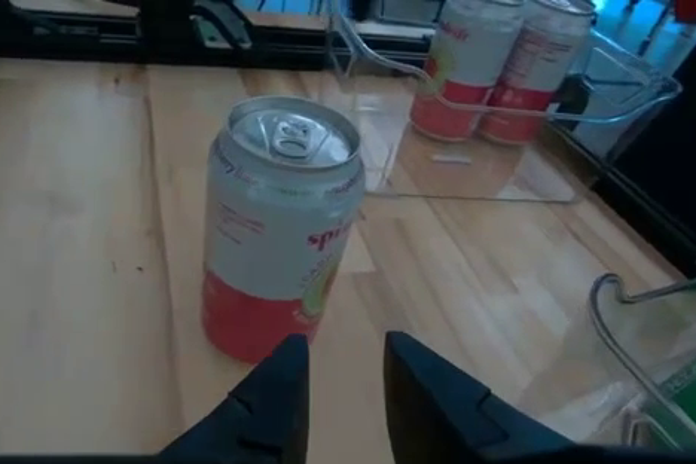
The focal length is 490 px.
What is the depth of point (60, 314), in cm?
26.1
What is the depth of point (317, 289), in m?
0.225
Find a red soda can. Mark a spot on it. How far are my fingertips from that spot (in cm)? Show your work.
Where the fingertips would meet: pixel (336, 353), depth ≈ 10.9 cm
Red soda can: pixel (481, 23), depth ≈ 37.4 cm
Ahead = object depth − fingertip depth = 37.4 − 10.9 = 26.5 cm
Right of the fingertips ≈ 13.8 cm
Down from the fingertips ≈ -21.1 cm
Straight-line distance = √(ahead² + right² + down²) = √(26.5² + 13.8² + (-21.1)²) = 36.6 cm
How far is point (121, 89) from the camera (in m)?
0.446
